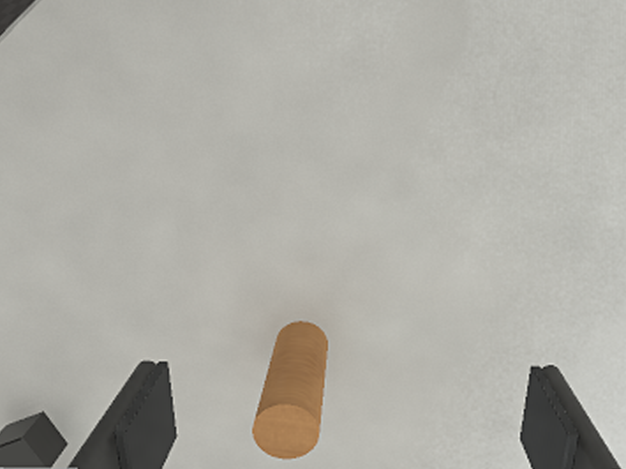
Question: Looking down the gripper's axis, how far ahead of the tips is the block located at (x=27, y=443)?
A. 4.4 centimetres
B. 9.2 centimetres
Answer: B

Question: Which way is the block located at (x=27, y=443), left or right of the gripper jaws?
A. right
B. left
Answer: B

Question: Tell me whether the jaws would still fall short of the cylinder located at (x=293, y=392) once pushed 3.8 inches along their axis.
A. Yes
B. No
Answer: B

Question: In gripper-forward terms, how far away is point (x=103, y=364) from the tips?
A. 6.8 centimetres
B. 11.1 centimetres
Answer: B

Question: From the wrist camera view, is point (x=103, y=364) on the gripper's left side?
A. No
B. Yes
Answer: B

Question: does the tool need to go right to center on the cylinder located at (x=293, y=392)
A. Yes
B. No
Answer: B

